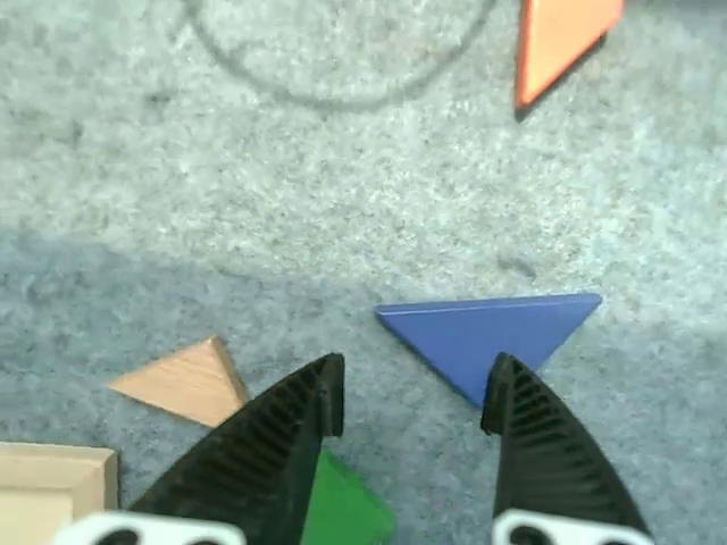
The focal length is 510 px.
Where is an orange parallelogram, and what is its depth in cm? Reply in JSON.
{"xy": [559, 28], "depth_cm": 13.9}
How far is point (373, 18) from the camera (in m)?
0.147
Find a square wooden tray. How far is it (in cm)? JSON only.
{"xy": [53, 485], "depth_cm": 15.7}
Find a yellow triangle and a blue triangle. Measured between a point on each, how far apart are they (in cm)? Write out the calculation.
Yellow triangle: pixel (193, 383), depth ≈ 14.8 cm
Blue triangle: pixel (460, 335), depth ≈ 14.8 cm
Gap in the image plane ≈ 7.8 cm
Depth gap = 14.8 − 14.8 = 0.0 cm
Total distance = √(gap in the image plane² + depth gap²) = √(7.8² + 0.0²) = 7.8 cm
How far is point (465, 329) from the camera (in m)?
0.148
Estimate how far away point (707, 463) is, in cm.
16.5
